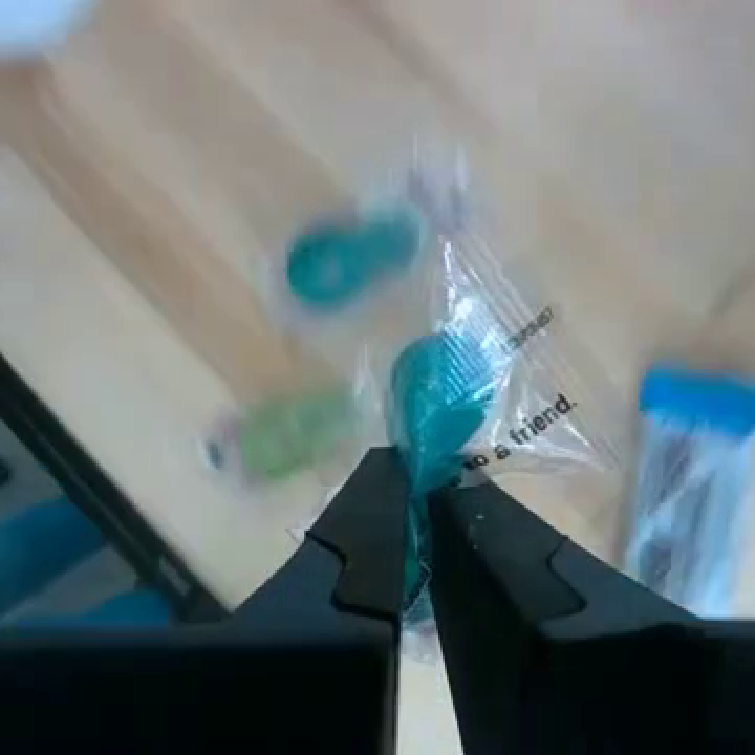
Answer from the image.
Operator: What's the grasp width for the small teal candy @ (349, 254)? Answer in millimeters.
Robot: ~23 millimeters.
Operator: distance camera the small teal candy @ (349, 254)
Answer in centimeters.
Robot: ~21.2 centimeters.
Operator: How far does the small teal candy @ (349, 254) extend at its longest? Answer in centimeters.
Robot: ~4.4 centimeters.
